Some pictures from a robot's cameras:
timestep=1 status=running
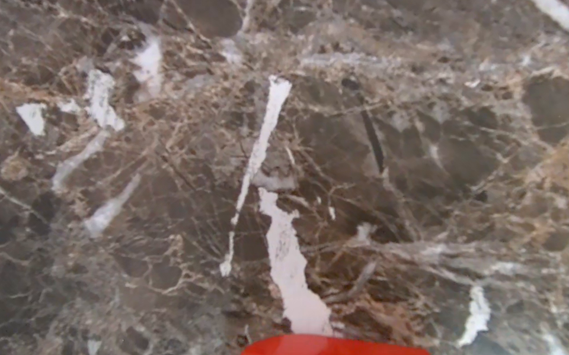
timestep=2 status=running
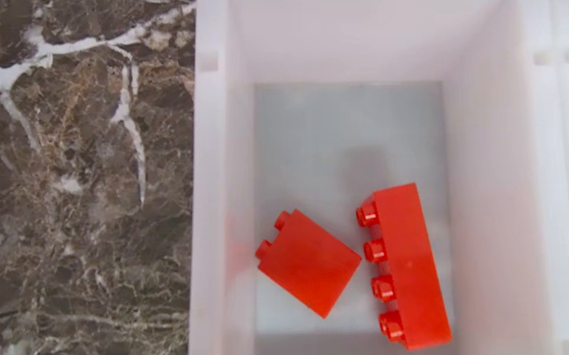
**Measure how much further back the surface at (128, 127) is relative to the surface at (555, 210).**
approximately 9.7 centimetres

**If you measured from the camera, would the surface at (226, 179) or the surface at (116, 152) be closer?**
the surface at (226, 179)

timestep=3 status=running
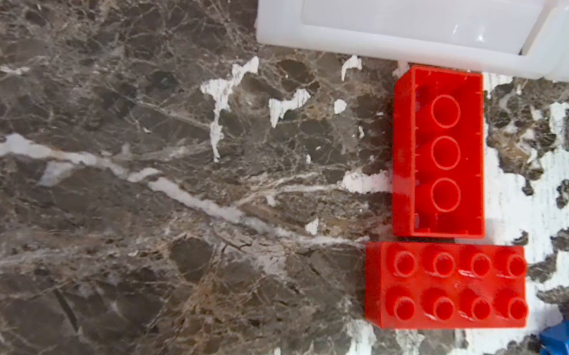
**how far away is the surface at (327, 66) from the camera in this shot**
approximately 18.1 centimetres

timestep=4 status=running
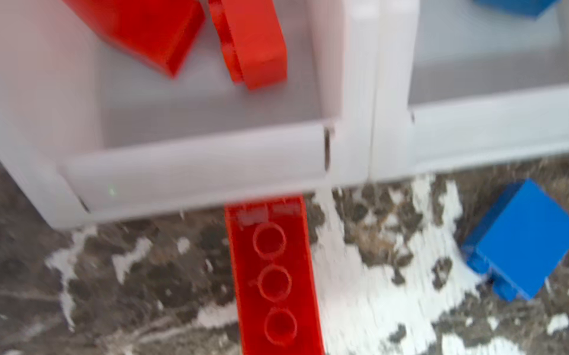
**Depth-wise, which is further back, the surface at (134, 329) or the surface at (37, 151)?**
the surface at (134, 329)

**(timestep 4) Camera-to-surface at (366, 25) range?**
approximately 11.2 centimetres

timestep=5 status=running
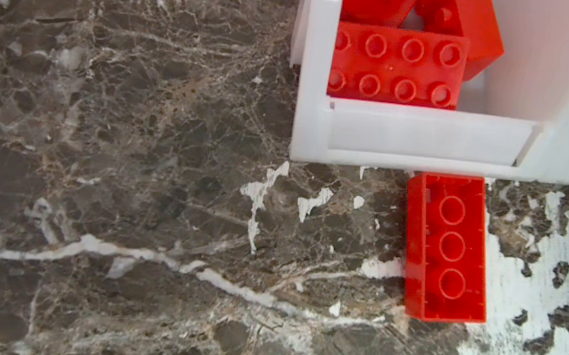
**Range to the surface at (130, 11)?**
approximately 21.0 centimetres

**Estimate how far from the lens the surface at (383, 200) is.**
approximately 20.6 centimetres

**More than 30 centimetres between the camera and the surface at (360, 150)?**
no

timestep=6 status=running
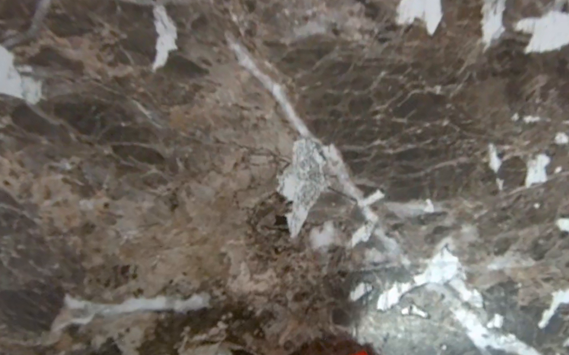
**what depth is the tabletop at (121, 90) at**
approximately 11.9 centimetres

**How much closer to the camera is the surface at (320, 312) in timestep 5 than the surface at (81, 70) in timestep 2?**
3.2 centimetres

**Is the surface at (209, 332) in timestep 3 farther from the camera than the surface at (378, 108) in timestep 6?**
yes

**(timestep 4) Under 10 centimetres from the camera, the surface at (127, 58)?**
no

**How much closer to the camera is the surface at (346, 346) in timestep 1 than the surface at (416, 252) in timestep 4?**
7.6 centimetres

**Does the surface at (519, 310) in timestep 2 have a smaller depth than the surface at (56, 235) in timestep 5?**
yes

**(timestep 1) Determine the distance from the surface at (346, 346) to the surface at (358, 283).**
approximately 1.7 centimetres

